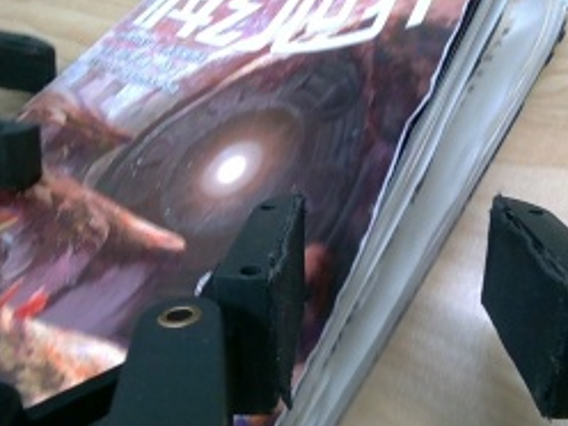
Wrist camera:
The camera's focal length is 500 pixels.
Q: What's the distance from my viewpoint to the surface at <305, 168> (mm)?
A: It's roughly 158 millimeters from the lens.
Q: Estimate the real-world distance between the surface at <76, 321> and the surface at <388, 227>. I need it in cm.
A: Looks like 9.7 centimeters.
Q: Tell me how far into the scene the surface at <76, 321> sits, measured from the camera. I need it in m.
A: About 0.158 meters.
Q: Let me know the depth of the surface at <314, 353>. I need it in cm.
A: 12.1 centimeters or so.
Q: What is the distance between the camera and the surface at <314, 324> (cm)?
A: Depth: 12.4 centimeters.
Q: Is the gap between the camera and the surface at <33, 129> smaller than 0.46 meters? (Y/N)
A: Y
